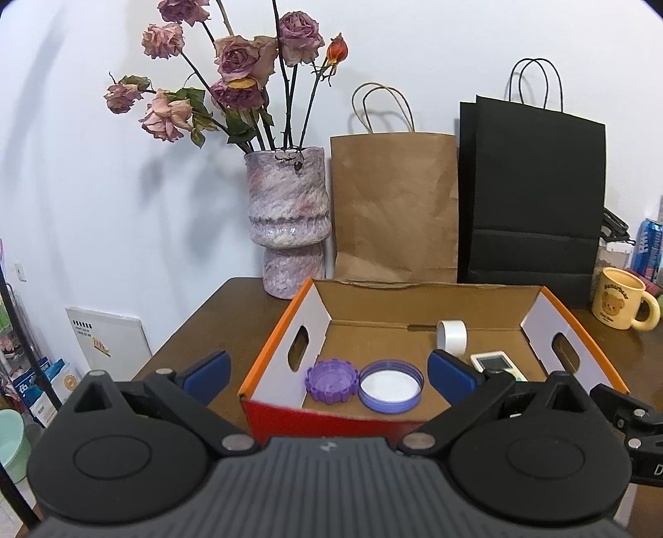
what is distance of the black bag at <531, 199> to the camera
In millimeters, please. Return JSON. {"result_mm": 387}
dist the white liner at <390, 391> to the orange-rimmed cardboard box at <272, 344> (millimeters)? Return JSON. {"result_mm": 128}
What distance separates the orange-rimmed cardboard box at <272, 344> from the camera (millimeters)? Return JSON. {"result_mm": 273}
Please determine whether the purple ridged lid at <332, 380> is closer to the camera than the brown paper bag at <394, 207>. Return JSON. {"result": true}
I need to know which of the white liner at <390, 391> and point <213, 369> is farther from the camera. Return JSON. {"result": "white liner at <390, 391>"}
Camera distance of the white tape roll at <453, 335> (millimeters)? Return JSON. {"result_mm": 332}
